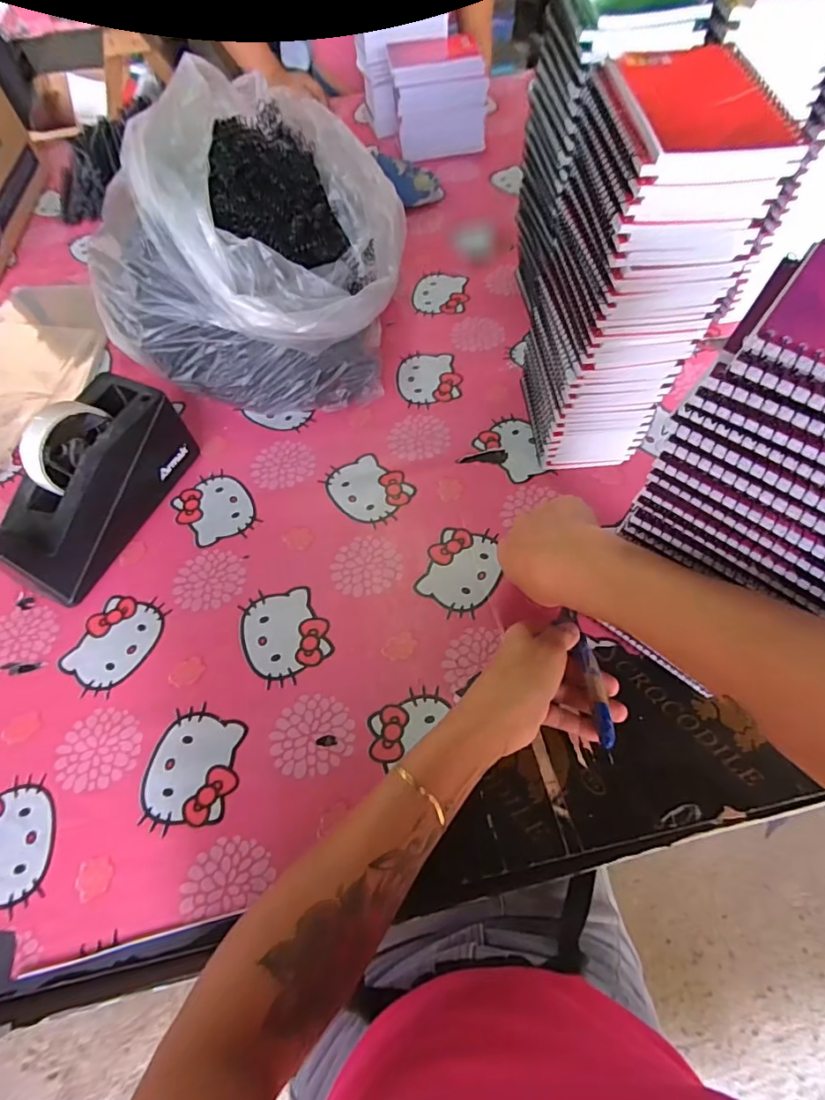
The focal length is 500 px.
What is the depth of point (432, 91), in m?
0.73
